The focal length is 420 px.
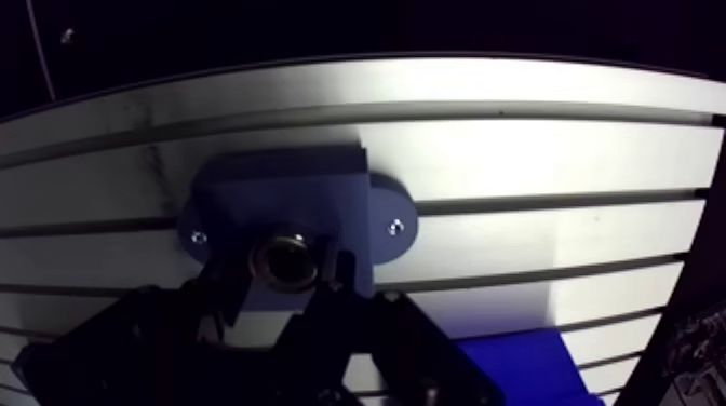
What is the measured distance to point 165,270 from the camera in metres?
0.222

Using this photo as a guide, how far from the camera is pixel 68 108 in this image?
172 millimetres

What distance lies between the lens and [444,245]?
215 millimetres

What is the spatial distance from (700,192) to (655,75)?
0.339 feet

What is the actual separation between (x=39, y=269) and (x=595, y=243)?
36.3cm

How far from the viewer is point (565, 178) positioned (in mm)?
195

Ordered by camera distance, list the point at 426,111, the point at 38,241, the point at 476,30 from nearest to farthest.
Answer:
the point at 476,30
the point at 426,111
the point at 38,241

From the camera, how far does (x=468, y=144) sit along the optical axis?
187mm

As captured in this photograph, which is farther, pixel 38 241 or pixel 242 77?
pixel 38 241

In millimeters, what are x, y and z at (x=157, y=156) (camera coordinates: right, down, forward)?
(-100, -29, 187)

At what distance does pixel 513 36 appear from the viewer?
0.165 m

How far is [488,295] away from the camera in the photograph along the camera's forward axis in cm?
23.4

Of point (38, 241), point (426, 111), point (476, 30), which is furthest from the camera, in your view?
point (38, 241)

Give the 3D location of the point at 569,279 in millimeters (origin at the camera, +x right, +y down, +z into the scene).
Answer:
(130, 40, 230)

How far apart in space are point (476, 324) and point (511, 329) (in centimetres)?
2.6

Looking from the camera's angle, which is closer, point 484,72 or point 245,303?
point 484,72

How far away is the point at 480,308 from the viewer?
238 millimetres

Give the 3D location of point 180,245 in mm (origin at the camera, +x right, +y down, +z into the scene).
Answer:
(-98, 17, 214)

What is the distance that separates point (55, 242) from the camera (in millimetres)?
213

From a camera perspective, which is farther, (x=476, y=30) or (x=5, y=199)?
(x=5, y=199)

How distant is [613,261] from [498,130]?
0.130 meters

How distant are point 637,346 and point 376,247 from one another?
24.5 cm

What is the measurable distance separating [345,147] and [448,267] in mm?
88
